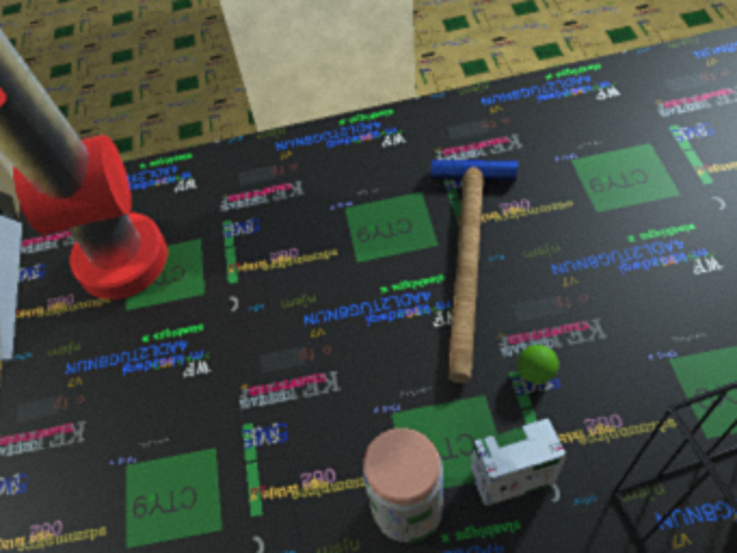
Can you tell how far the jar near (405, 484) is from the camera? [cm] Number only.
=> 60.3
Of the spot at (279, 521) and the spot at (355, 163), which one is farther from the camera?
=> spot at (355, 163)
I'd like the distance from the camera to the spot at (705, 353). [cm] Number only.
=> 80.0
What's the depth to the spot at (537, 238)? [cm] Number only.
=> 90.6
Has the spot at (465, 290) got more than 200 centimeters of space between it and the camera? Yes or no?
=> No.
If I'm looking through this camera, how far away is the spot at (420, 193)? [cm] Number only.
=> 96.4
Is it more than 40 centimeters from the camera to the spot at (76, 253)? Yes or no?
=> Yes.
